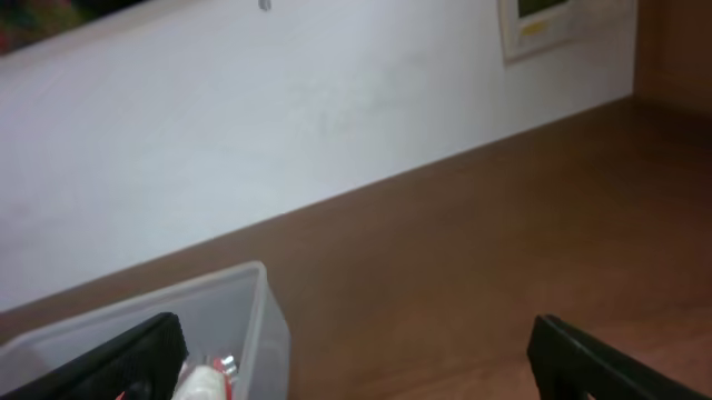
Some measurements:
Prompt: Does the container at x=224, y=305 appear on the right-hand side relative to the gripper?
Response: nope

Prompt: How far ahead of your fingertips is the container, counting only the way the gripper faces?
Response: roughly 23.8 centimetres

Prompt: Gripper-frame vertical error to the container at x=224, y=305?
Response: 19.9 centimetres down

